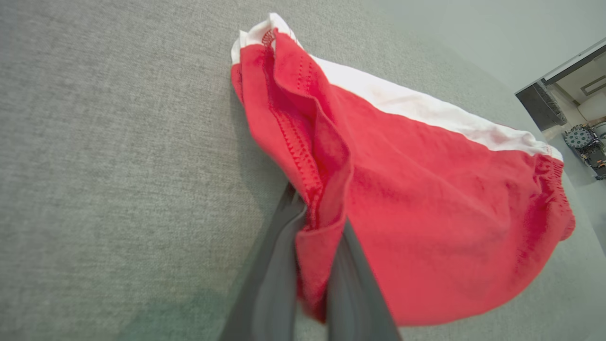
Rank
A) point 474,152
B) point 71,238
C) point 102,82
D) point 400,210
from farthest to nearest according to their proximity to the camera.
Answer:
point 474,152 > point 400,210 > point 102,82 > point 71,238

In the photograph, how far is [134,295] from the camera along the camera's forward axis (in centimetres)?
8.4

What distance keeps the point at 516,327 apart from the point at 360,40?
29.0cm

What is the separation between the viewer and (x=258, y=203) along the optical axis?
0.380ft

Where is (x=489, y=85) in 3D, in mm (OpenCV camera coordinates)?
(320, -133, 383)

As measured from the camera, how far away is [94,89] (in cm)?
10.1

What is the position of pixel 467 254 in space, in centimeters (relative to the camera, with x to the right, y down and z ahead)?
(10.9, 6.1, 15.0)

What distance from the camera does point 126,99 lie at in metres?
0.106

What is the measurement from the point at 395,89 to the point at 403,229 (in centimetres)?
11.4

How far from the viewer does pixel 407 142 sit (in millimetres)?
171

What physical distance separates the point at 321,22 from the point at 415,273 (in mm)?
213

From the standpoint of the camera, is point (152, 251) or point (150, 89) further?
point (150, 89)

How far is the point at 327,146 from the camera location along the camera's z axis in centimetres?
10.3

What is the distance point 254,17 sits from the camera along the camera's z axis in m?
0.169

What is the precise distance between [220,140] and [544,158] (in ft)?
0.993

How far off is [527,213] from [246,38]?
0.274 metres

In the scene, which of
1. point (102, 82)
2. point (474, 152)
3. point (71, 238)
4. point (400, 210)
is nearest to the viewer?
point (71, 238)

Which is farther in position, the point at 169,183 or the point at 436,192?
the point at 436,192

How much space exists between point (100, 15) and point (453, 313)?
26.6 centimetres

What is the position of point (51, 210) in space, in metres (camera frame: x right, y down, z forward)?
(-0.093, 0.018, 0.081)

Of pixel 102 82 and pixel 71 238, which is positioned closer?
pixel 71 238

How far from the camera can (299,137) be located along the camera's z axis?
0.107 m

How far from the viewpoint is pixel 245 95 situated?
116 mm
